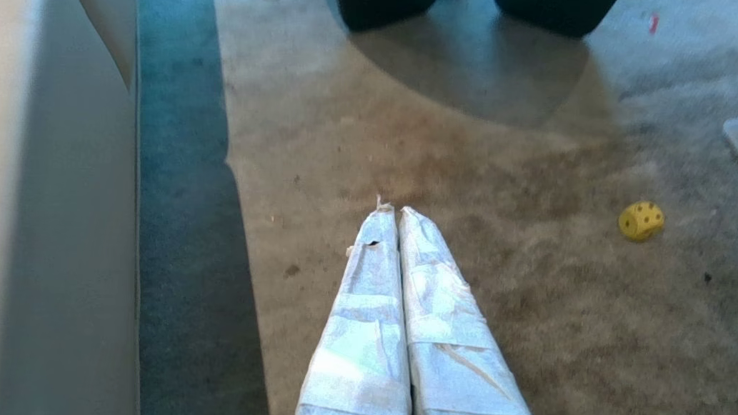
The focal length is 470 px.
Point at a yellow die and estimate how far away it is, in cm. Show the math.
Location: (641, 219)
Opposite edges: (631, 205), (651, 236)
Apparent size = √((651 − 631)² + (236 − 205)²) = 37 px
Real size ≈ 6.0 cm
Depth = focal length × real size / apparent size = 470 × 6.0 / 37 = 76.2 cm
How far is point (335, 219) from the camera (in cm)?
82.9
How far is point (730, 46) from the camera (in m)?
1.038
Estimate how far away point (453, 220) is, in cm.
82.5
